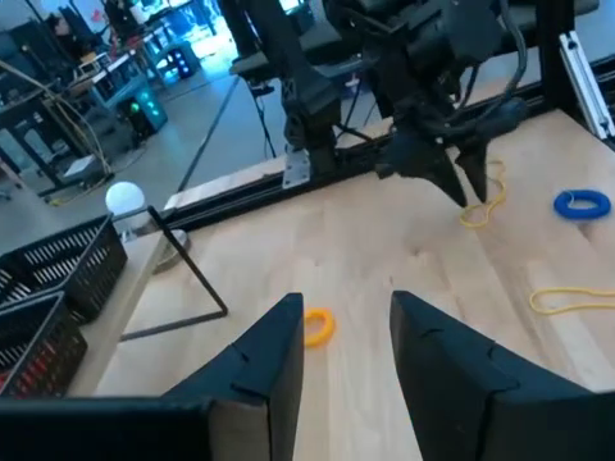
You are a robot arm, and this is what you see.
Looking through the camera, the spot at (328,240) is about 589 millimetres away.
As the crow flies, the spot at (534,251) to the spot at (292,124) is 402 millimetres.
Between the spot at (8,158) and the spot at (30,365), the more distant from the lens is the spot at (8,158).
The real-world distance between the spot at (328,240) and the spot at (30,365) is approximately 389 millimetres.
The spot at (292,124) sits 671 millimetres from the camera.
In camera coordinates, the spot at (426,432) has a depth of 82 millimetres.
In terms of distance to the camera, between the spot at (534,251) and the spot at (205,377) the larger belongs to the spot at (534,251).
